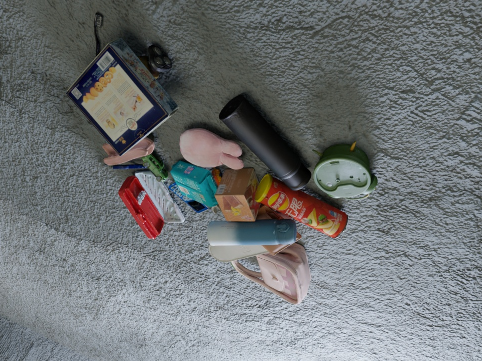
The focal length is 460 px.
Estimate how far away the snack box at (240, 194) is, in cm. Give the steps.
Edges: (237, 169), (237, 221)
Actual size across the line of sight ≈ 12.6 cm
Size in pixels = 221 - 169 = 52 px
Distance = focal length × actual size / size in pixels = 460 × 12.6 / 52 = 111.5 cm
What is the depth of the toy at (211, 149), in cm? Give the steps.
Edges: (179, 146), (242, 150)
Actual size across the line of sight ≈ 14.5 cm
Size in pixels = √((242 - 179)² + (150 - 146)²) = 63 px
Distance = focal length × actual size / size in pixels = 460 × 14.5 / 63 = 105.9 cm
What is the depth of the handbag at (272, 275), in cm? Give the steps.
Edges: (232, 265), (309, 265)
Actual size across the line of sight ≈ 22.2 cm
Size in pixels = 309 - 232 = 77 px
Distance = focal length × actual size / size in pixels = 460 × 22.2 / 77 = 132.6 cm
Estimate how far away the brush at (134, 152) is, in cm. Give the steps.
Edges: (104, 151), (154, 143)
Actual size across the line of sight ≈ 12.5 cm
Size in pixels = √((154 - 104)² + (151 - 143)²) = 51 px
Distance = focal length × actual size / size in pixels = 460 × 12.5 / 51 = 112.7 cm
